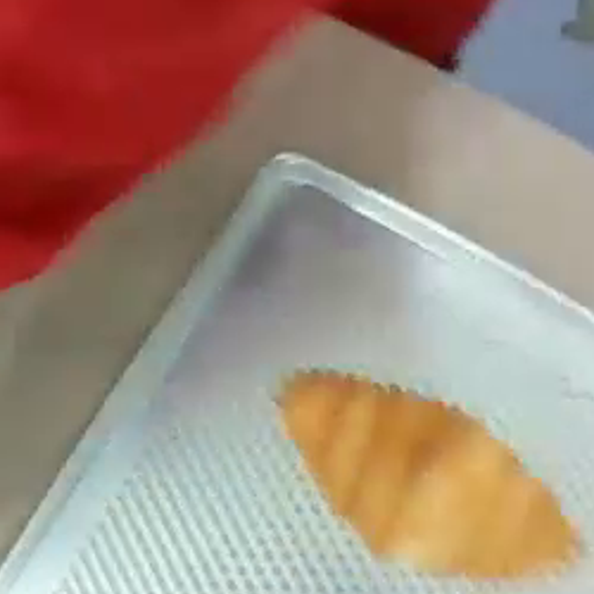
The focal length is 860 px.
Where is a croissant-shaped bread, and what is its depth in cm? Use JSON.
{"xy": [421, 478], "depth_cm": 33.3}
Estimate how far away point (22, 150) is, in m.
0.23
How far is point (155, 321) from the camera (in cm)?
41.2
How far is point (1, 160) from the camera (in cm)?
23.5
